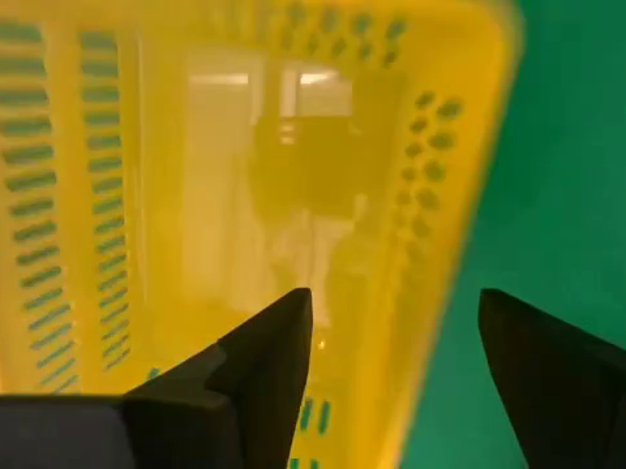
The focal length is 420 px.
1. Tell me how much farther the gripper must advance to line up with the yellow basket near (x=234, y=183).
5 cm
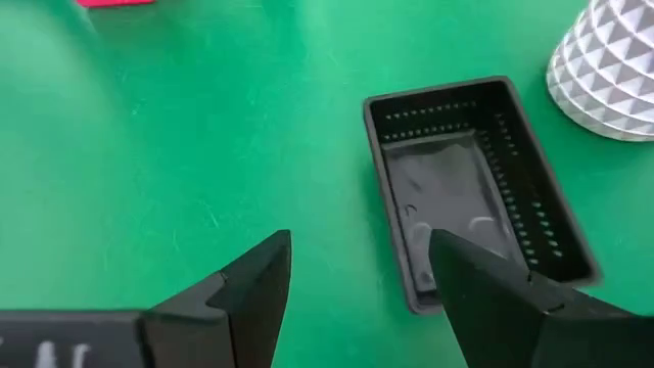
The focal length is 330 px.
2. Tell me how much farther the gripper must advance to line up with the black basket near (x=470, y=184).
17 cm
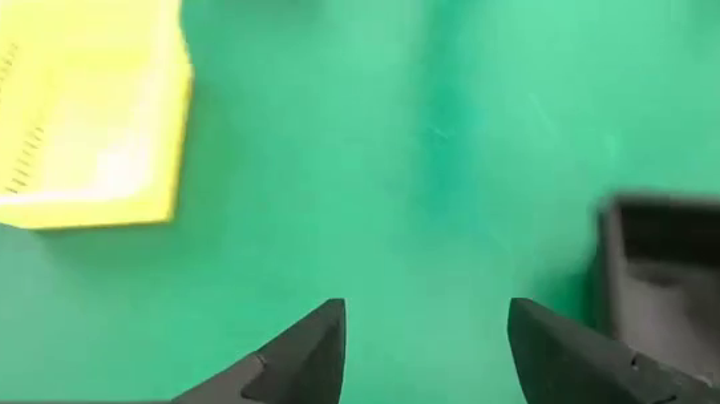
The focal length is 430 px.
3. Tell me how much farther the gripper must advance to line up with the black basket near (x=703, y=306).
12 cm
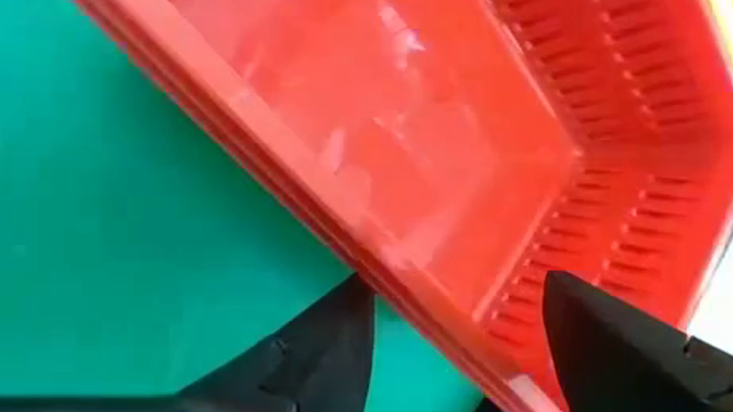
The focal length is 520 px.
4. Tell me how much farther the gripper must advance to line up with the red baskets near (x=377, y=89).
7 cm
